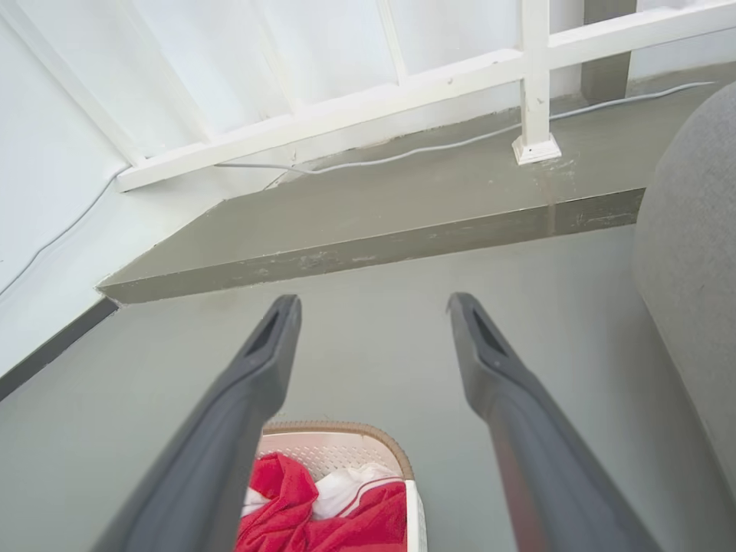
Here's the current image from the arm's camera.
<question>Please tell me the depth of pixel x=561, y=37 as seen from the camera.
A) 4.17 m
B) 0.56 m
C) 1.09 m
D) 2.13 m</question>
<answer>B</answer>
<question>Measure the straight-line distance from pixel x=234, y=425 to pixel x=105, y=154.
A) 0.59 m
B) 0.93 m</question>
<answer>B</answer>
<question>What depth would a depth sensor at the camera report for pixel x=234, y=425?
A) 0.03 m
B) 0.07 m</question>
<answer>B</answer>
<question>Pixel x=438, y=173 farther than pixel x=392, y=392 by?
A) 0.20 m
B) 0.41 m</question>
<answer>A</answer>
